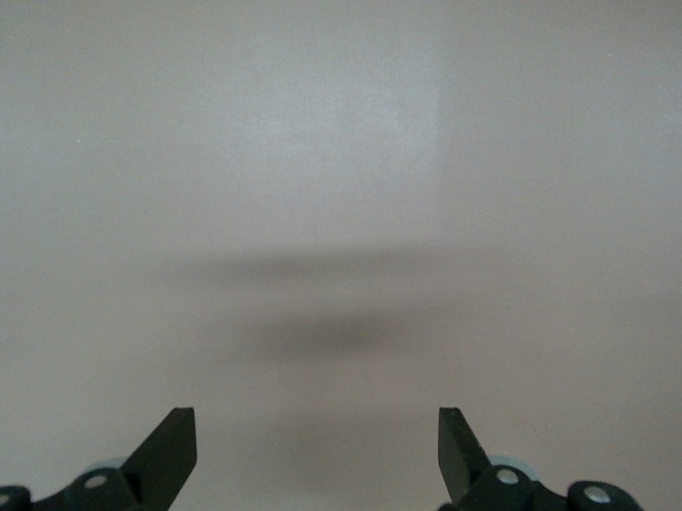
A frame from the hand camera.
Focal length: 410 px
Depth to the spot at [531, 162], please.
The depth is 45.5 cm.
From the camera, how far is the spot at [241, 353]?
Close to 48.3 cm.
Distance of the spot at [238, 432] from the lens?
The spot at [238, 432] sits about 50.1 cm away.
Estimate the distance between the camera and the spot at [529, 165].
Depth: 45.6 cm.
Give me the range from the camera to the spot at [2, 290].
The camera is 45.7 cm from the spot at [2, 290].
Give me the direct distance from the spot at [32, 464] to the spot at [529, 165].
68.3 cm
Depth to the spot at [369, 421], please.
About 50.5 cm.
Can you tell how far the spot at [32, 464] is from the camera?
49.7 cm or so.
